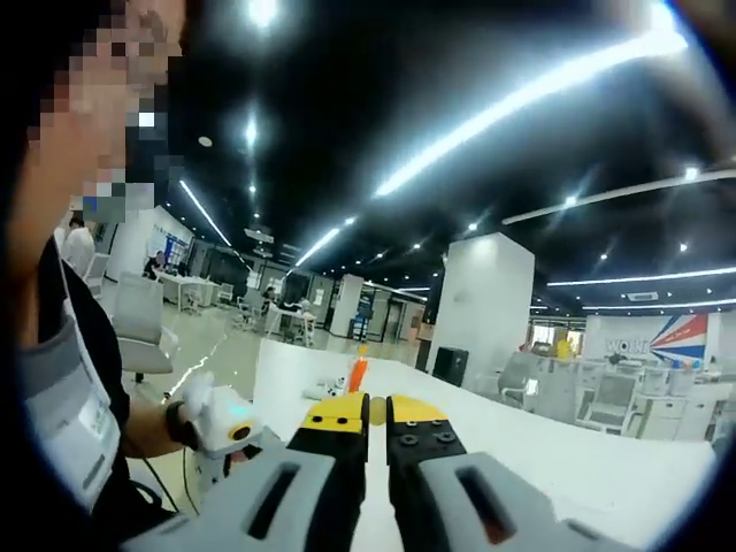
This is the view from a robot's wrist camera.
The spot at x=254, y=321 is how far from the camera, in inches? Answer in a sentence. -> In camera coordinates, the spot at x=254, y=321 has a depth of 214.0 in.
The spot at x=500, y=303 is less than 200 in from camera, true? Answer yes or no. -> Yes.
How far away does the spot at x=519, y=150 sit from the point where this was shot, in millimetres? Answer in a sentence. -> Measured from the camera, the spot at x=519, y=150 is 1850 mm away.
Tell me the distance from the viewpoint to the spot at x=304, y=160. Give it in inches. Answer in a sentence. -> The estimated depth of the spot at x=304, y=160 from the camera is 109.8 in.
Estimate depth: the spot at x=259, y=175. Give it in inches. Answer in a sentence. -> Along the camera's viewing axis, the spot at x=259, y=175 is 127.2 in out.
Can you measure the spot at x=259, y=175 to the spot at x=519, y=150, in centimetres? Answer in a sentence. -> In the real scene, the spot at x=259, y=175 and the spot at x=519, y=150 are separated by 355.8 cm, point to point.
